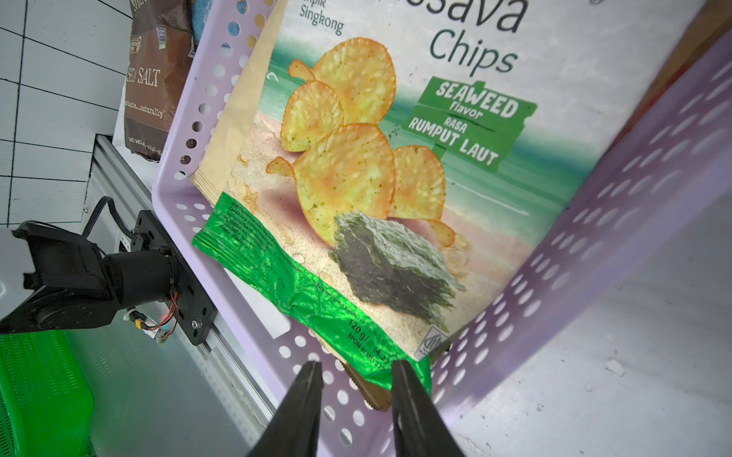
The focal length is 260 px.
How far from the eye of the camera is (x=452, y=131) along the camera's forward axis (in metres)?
0.113

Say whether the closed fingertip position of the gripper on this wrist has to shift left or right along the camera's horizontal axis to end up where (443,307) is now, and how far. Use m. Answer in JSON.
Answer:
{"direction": "right", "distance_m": 0.039}

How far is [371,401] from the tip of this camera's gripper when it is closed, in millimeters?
90

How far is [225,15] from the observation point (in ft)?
0.598

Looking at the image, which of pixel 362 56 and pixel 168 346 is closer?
pixel 362 56

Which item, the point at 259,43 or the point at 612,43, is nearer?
the point at 612,43

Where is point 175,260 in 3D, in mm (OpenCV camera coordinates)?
(-235, 39, 332)

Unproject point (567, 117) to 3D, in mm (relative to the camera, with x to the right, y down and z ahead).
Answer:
(80, -39, 96)

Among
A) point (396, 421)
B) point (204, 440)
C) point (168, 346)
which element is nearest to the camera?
point (396, 421)

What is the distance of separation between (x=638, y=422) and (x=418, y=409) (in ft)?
0.547

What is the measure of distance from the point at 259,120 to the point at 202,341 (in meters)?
0.279

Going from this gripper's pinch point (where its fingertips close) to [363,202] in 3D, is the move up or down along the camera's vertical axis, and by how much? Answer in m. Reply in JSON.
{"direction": "up", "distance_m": 0.063}

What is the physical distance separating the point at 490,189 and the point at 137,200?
491 millimetres

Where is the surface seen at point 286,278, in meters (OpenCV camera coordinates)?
(-0.046, 0.031, 0.168)

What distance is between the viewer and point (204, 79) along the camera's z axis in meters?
0.197

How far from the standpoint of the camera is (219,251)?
19.1 cm

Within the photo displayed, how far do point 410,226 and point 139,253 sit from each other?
0.353m

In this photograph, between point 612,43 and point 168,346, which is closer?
point 612,43

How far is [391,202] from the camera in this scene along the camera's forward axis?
12.5 centimetres

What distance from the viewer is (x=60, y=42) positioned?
36.6 centimetres

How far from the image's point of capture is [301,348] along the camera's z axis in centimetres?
17.9

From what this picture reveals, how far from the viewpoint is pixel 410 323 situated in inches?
4.88

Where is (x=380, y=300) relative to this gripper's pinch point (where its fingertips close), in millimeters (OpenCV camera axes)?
(12, -16, 37)

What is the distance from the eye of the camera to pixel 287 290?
0.548ft

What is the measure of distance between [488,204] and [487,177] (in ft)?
0.035

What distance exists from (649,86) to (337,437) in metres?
0.204

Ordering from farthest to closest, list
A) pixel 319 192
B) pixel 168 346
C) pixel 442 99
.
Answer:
1. pixel 168 346
2. pixel 319 192
3. pixel 442 99
